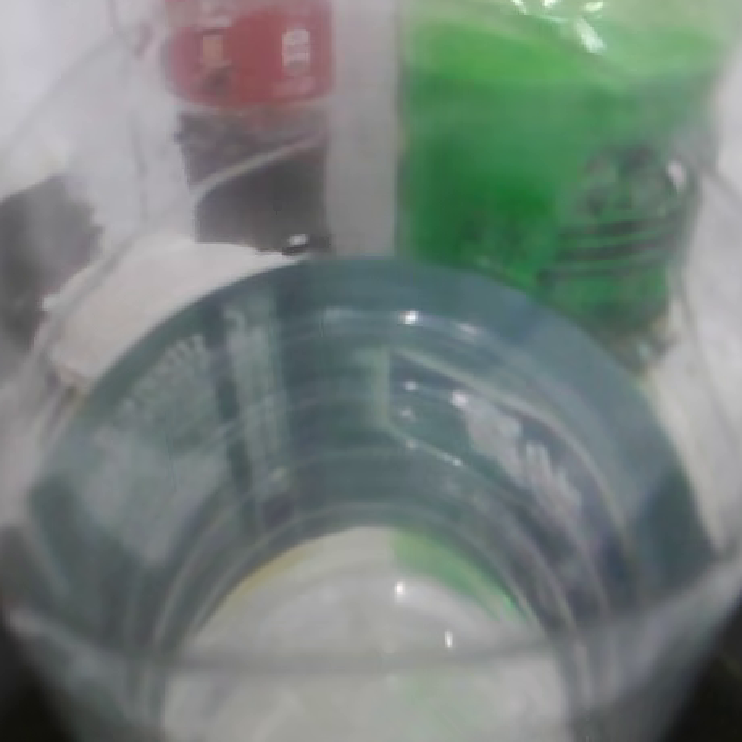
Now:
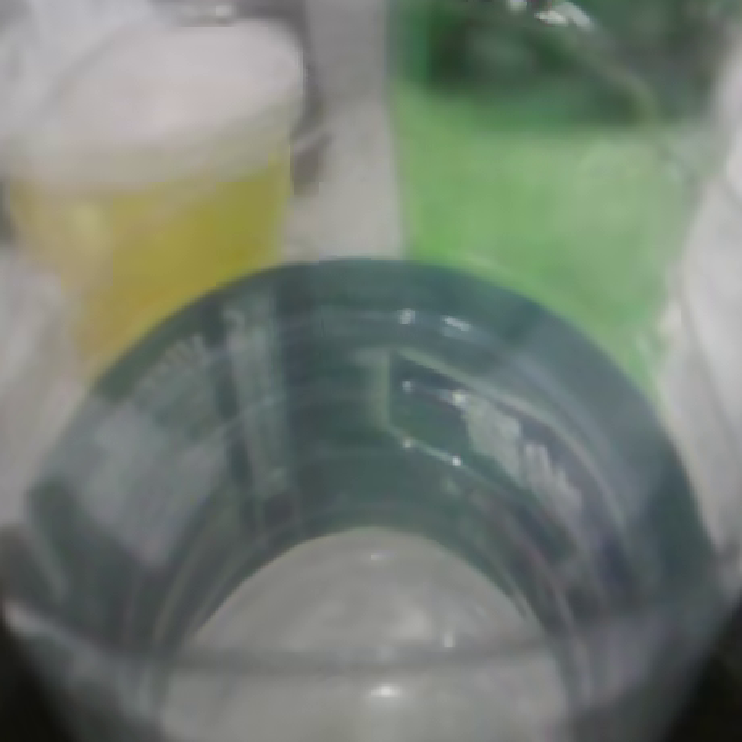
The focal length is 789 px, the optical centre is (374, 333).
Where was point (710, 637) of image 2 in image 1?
on the gripper
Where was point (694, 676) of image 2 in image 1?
on the gripper
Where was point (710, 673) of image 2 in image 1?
on the gripper
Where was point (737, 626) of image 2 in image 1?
on the gripper
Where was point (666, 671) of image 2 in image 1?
on the gripper
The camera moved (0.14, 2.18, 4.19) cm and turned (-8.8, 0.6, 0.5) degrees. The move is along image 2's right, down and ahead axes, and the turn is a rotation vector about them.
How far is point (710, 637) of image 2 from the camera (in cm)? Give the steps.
In image 1: it moves with the camera, so can't triangulate
Depth: about 6.9 cm
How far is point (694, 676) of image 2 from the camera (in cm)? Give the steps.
In image 1: it moves with the camera, so can't triangulate
Depth: about 6.3 cm
